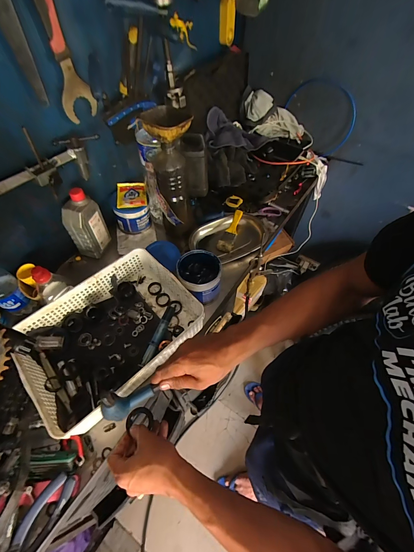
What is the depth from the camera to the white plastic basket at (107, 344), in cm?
53.0
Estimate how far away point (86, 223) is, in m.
0.60
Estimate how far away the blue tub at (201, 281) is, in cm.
60.5
